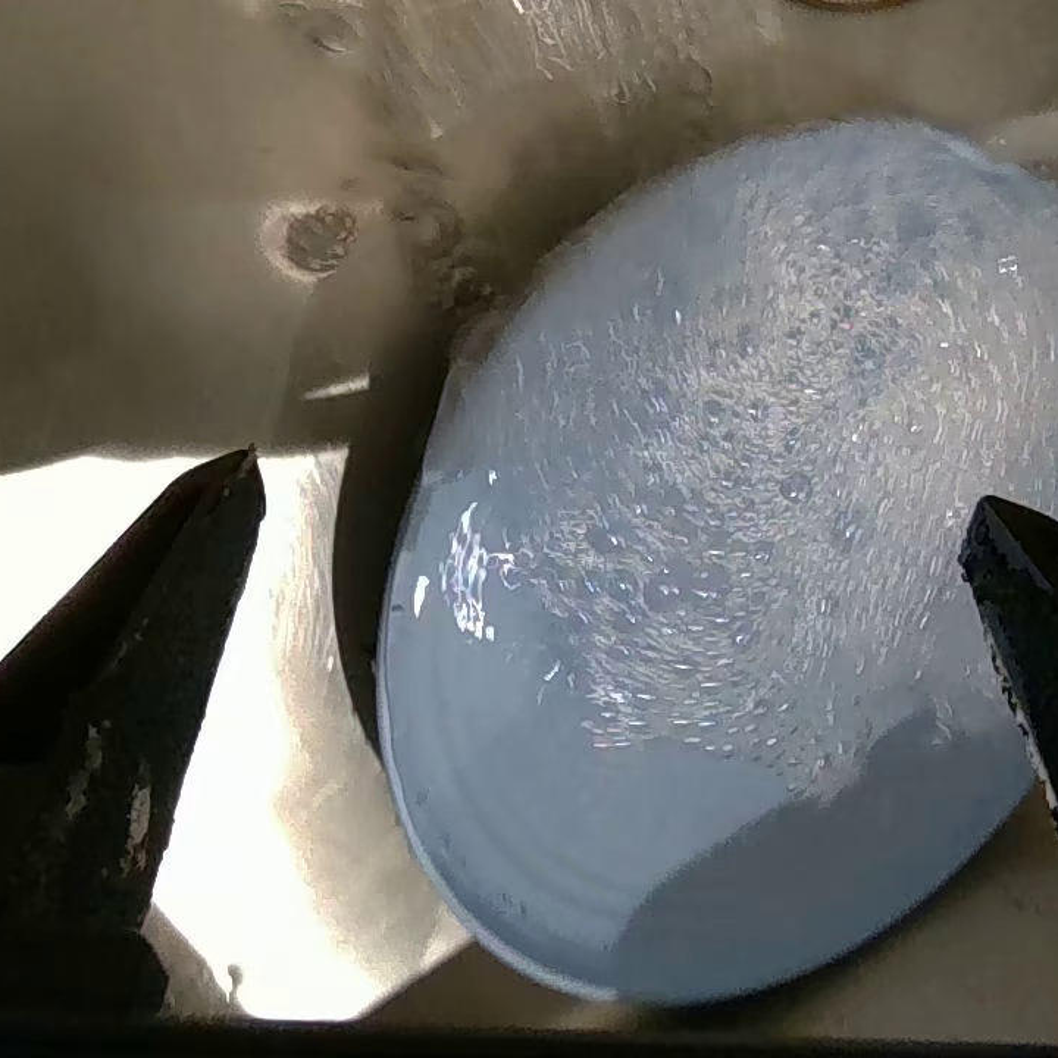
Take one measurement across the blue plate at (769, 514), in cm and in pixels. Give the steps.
True size ≈ 19.3 cm
Edge pixels: (559, 988), (939, 132)
Size in pixels = √((939 - 559)² + (988 - 132)²) = 937 px
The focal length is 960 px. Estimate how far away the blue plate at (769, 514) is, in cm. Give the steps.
Distance = focal length · true size / size in pixels = 960 · 19.3 / 937 = 19.8 cm
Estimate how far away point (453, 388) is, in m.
0.174
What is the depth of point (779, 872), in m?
0.240
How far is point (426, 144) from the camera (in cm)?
17.3
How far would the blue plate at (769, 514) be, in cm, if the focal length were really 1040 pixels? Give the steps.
Distance = focal length · true size / size in pixels = 1040 · 19.3 / 937 = 21.4 cm
